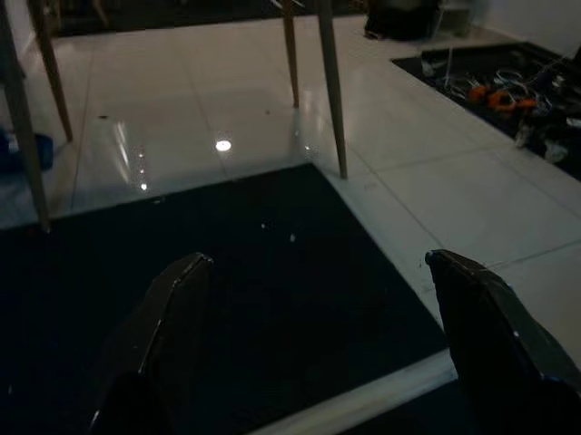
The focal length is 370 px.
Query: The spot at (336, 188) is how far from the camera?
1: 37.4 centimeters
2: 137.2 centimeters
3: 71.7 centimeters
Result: 2
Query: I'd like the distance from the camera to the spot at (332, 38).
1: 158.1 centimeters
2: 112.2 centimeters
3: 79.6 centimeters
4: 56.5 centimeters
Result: 2
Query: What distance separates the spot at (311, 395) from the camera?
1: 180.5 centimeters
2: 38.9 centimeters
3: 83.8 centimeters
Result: 3
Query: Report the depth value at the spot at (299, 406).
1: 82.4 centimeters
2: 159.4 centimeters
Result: 1
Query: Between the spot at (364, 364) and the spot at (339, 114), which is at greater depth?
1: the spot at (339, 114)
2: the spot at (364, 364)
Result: 1
